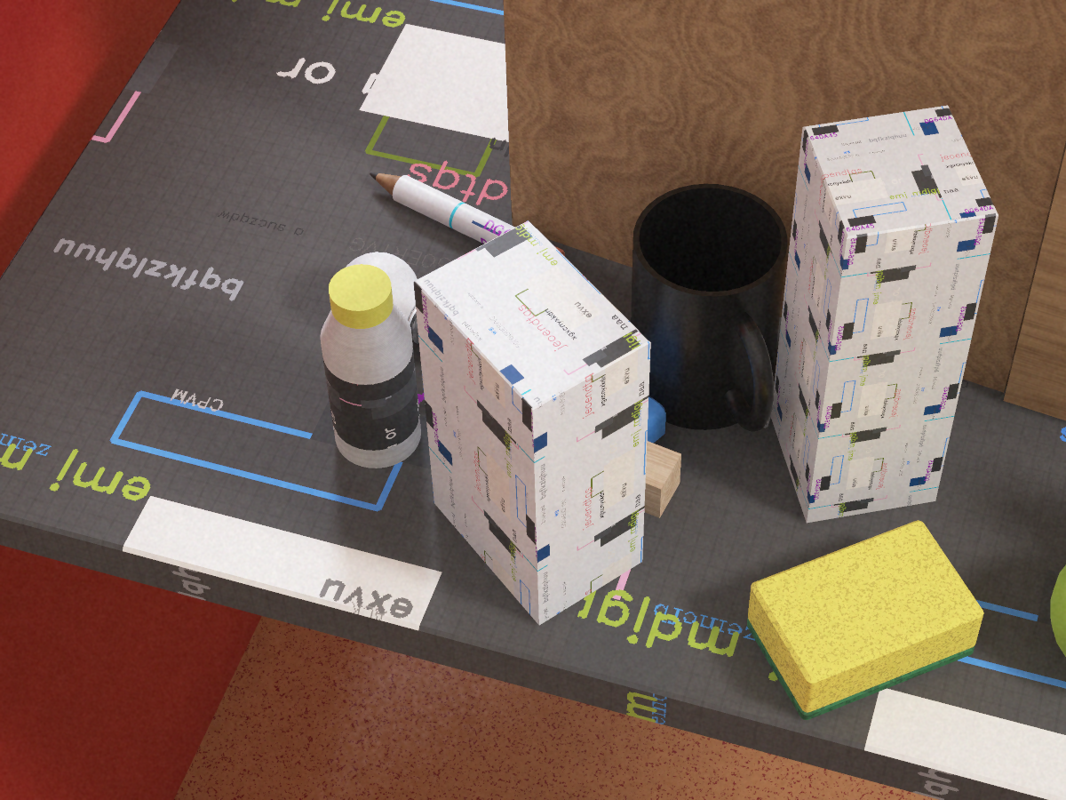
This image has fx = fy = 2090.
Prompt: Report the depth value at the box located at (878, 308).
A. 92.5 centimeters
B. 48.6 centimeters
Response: A.

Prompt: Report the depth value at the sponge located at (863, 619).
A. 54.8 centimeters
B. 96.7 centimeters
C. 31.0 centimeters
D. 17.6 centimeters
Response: B.

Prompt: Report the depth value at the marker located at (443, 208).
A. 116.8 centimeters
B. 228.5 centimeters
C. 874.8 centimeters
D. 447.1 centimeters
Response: A.

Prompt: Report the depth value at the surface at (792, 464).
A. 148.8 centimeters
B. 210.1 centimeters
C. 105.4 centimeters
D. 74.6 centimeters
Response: C.

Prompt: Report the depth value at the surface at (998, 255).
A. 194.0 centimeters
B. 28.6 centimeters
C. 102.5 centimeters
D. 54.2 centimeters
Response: C.

